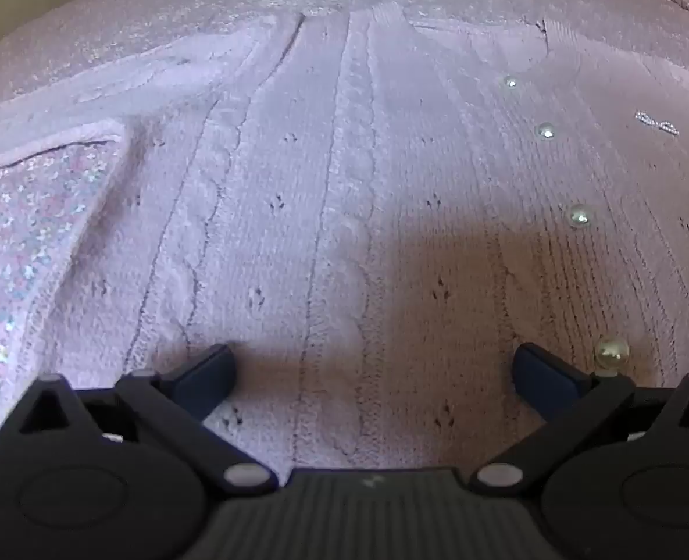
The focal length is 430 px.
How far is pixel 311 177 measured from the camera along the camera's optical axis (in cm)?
22.1

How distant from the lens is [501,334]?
15.9cm

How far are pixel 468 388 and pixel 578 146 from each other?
18.4 centimetres

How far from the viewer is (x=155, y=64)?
32.5cm

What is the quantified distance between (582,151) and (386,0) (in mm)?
310

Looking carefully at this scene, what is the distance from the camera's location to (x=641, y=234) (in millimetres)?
189

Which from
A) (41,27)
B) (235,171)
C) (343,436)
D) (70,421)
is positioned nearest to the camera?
(70,421)

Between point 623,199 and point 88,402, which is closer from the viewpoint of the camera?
point 88,402

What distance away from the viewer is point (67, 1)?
1.52 meters

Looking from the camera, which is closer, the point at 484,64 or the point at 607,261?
the point at 607,261

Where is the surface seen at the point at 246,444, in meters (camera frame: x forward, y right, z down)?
(0.133, -0.032, 0.054)

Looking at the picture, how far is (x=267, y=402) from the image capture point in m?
0.14

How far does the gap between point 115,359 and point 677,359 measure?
0.762 feet

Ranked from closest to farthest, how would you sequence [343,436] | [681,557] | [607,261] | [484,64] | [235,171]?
1. [681,557]
2. [343,436]
3. [607,261]
4. [235,171]
5. [484,64]

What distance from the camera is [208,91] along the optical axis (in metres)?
0.28

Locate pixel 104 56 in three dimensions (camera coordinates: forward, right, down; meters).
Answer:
(0.358, -0.253, -0.224)

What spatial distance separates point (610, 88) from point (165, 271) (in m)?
0.36

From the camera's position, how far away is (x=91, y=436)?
0.07 metres

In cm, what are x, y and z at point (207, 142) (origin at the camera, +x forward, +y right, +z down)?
(24.3, -8.3, -8.1)

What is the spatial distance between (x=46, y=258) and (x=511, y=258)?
22.8 centimetres

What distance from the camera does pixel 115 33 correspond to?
1.341ft

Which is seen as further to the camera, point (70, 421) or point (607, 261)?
point (607, 261)

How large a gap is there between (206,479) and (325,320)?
0.10 meters
